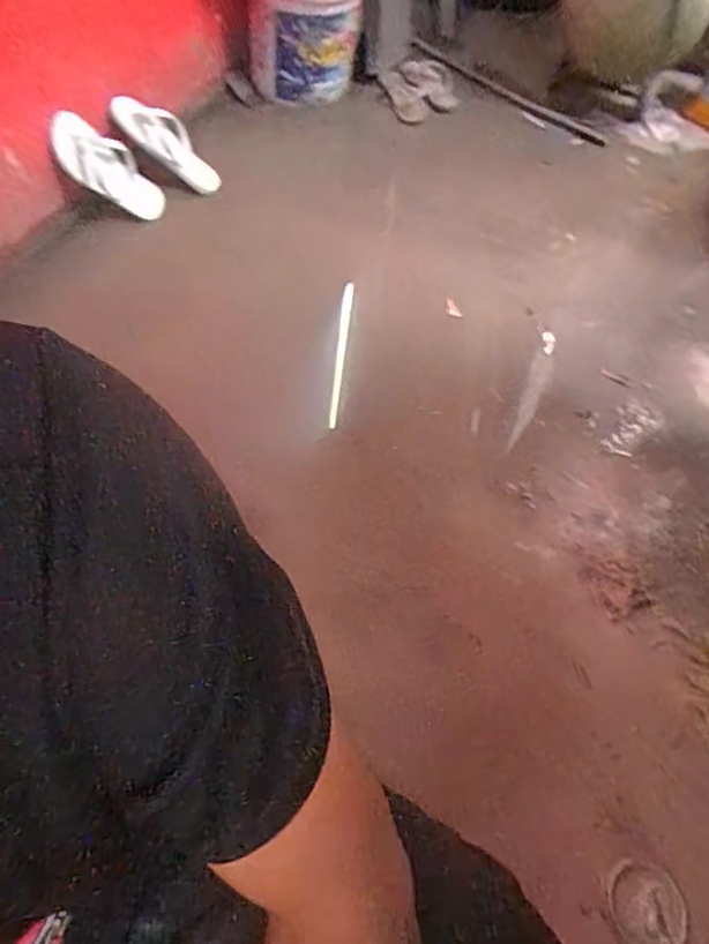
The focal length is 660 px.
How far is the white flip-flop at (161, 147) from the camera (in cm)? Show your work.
Edges: (112, 98), (221, 184)
Real size: about 27.4 cm
Size in pixels = sqrt((221 - 112)^2 + (184 - 98)^2) = 139 px
Depth = focal length * real size / size in pixels = 660 * 27.4 / 139 = 130.1 cm
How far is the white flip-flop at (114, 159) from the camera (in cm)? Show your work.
Edges: (48, 131), (165, 204)
Real size: about 25.8 cm
Size in pixels = sqrt((165 - 48)^2 + (204 - 131)^2) = 138 px
Depth = focal length * real size / size in pixels = 660 * 25.8 / 138 = 123.4 cm
